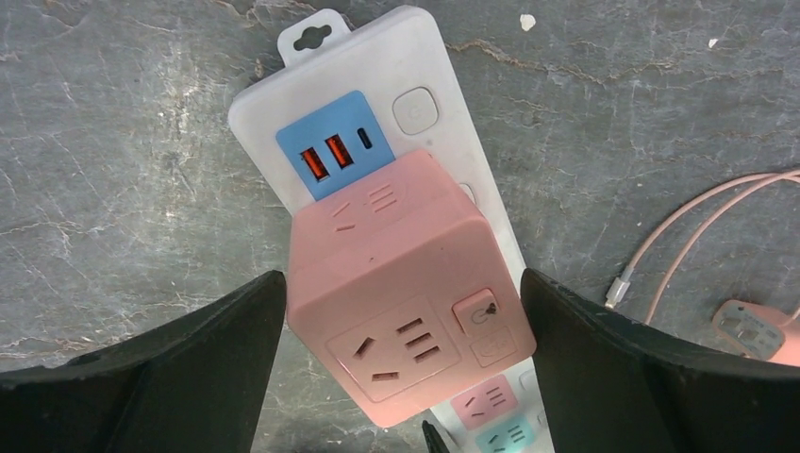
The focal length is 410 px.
Is the pink charger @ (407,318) too wide to fit between gripper fingers that open to 3 centimeters?

Yes

In camera terms, the target is the pink charger @ (407,318): what left/right, up/down and forward/back move should the white power strip @ (384,60) make to get there? In centimetres, please.

right: 0.8 / down: 8.3 / back: 2.5

